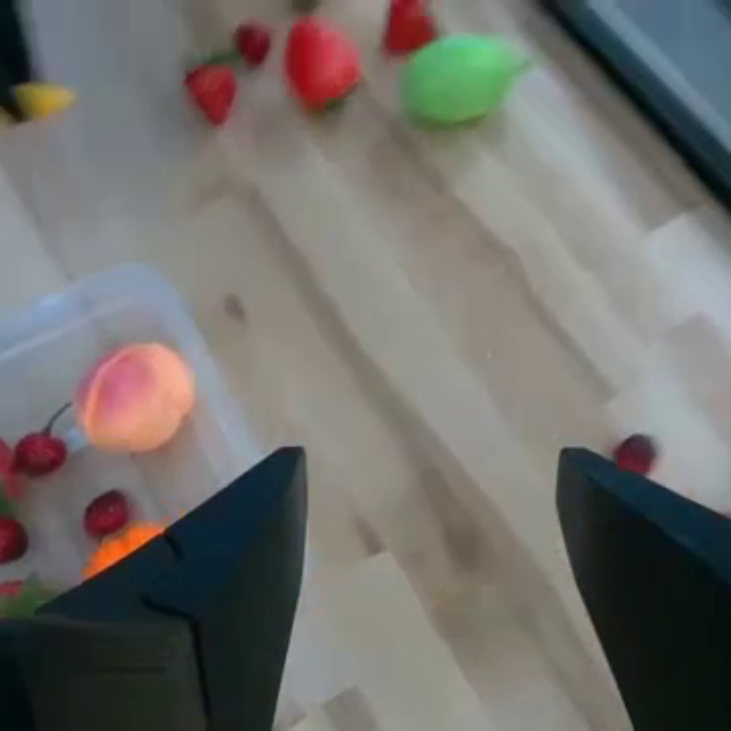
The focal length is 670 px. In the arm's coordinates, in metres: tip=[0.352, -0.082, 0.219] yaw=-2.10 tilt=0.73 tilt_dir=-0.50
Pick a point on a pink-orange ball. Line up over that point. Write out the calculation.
Pink-orange ball: at (137, 396)
Where the gripper would land: (420, 573)
Gap right in the picture ≈ -0.130 m
Gap up in the picture ≈ 0.073 m
Picture right, in the arm's axes = (cos(yaw), sin(yaw)) = (cos(-2.10), sin(-2.10)) = (-0.505, -0.863)
Picture up, in the arm's axes = (-sin(yaw), cos(yaw)) = (0.863, -0.505)
Move = gap right × picture right + gap up × picture up = -0.130 × (-0.505, -0.863) + 0.073 × (0.863, -0.505) = (0.129, 0.075) m
New position = tip + move = (0.352, -0.082) + (0.129, 0.075) = (0.481, -0.007) m
Length of the move = √(0.129² + 0.075²) = 0.149 m
Lined up to begin with (within 0.02 m)? 0.149 ≥ 0.02, so no
